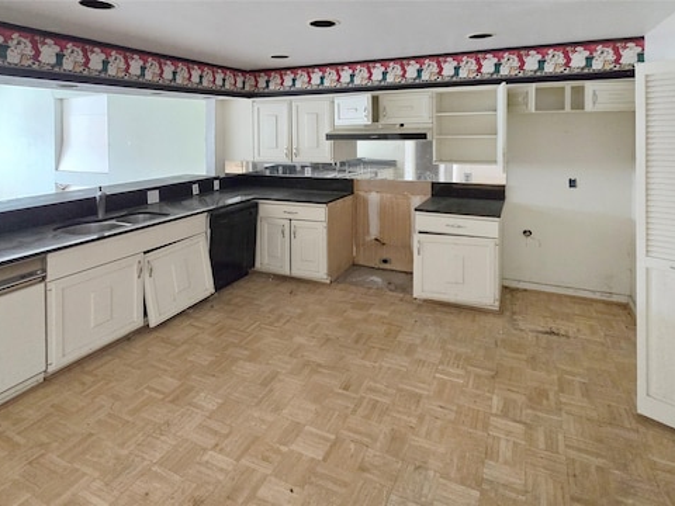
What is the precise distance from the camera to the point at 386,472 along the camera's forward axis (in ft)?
6.75

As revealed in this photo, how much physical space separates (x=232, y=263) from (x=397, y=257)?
183 centimetres

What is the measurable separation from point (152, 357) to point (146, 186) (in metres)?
1.94

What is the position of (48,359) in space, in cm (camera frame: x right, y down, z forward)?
(-174, 64, 274)

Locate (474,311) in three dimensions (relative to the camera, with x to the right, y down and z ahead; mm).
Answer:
(1197, 510, 4050)

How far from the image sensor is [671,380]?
235 cm

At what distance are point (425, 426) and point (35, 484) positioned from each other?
1.81m

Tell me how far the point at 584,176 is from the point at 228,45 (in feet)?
10.9

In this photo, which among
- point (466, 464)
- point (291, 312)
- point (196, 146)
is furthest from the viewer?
point (196, 146)

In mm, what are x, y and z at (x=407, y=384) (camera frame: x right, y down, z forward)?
(427, 809, 2840)

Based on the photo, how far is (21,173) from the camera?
23.0ft

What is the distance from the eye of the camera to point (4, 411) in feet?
8.12

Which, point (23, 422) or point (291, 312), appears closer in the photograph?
point (23, 422)

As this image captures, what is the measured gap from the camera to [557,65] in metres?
3.91

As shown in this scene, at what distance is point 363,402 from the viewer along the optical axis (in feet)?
8.66

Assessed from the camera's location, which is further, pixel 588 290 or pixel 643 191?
pixel 588 290

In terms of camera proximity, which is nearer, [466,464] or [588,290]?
[466,464]

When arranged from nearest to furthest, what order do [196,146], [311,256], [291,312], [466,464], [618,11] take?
[466,464], [618,11], [291,312], [311,256], [196,146]

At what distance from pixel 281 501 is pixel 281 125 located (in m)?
4.05

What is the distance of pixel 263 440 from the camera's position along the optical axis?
227cm

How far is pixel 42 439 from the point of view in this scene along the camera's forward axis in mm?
2252

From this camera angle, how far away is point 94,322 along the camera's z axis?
3.05 m

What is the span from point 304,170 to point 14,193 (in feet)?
16.4
